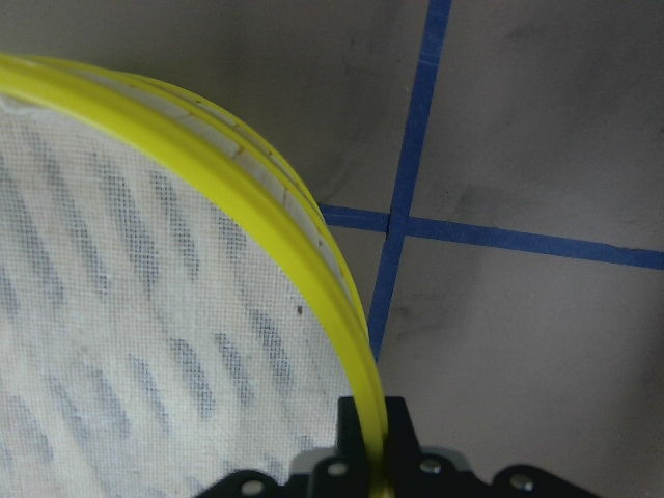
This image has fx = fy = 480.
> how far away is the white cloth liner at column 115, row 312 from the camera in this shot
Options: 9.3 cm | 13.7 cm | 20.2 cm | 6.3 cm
20.2 cm
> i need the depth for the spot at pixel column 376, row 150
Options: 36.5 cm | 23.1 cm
23.1 cm
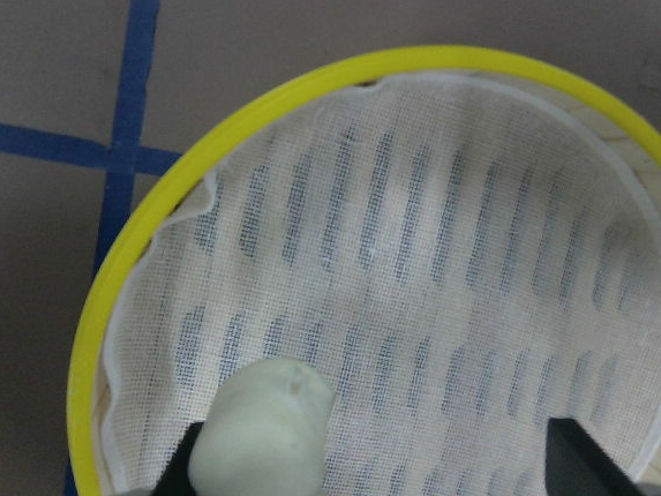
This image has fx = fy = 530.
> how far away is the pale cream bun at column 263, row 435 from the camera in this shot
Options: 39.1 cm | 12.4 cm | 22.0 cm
12.4 cm
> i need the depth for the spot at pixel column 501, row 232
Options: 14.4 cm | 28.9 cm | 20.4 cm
20.4 cm
